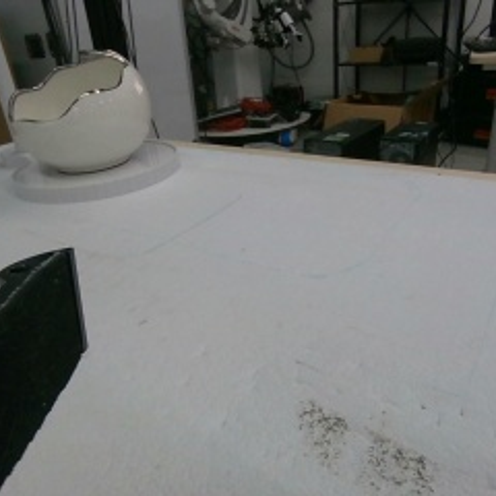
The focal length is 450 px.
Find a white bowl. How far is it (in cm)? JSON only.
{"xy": [79, 118], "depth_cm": 38.7}
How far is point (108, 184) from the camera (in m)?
0.40
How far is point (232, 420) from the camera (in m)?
0.17
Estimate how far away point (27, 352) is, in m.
0.07
